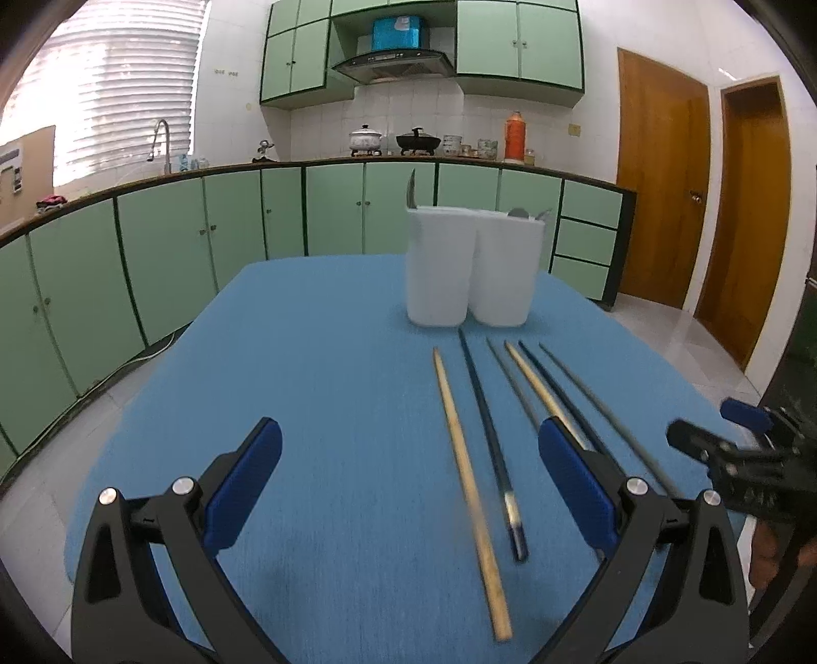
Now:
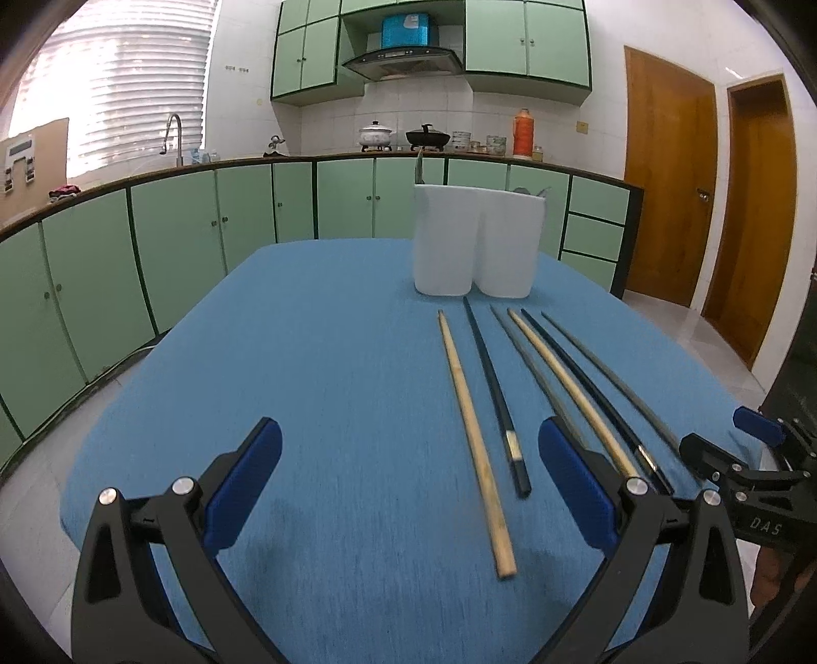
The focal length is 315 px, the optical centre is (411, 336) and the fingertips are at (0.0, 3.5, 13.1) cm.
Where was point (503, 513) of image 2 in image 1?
[501, 582]
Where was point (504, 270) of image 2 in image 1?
[500, 298]
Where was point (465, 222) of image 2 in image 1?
[461, 249]
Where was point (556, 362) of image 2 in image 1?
[554, 404]
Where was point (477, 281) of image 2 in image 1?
[472, 307]
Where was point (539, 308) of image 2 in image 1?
[536, 337]
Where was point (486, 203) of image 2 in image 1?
[482, 229]
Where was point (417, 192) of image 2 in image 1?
[410, 217]
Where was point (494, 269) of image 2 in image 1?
[490, 296]
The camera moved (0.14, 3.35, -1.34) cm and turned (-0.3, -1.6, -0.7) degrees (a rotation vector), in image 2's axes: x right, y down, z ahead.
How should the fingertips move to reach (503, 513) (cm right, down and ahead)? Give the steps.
Same point in image 1: (501, 582)
Lens distortion: too large to triangulate
Depth by eye ≈ 12.9 cm
Right of the camera ≈ 4.4 cm
Down from the camera ≈ 8.5 cm
From the fingertips = (right, down, depth) - fingertips = (4.4, 8.5, 12.9) - (0.0, 3.5, 13.1) = (4.4, 5.0, -0.2) cm
Between the fingers? no
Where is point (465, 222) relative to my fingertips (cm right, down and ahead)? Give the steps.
Same point in image 1: (461, 249)
Lens distortion: too large to triangulate
Depth by eye ≈ 31.6 cm
Right of the camera ≈ 5.8 cm
Down from the camera ≈ -12.1 cm
From the fingertips = (right, down, depth) - fingertips = (5.8, -12.1, 31.6) - (0.0, 3.5, 13.1) = (5.8, -15.6, 18.5) cm
Between the fingers? no
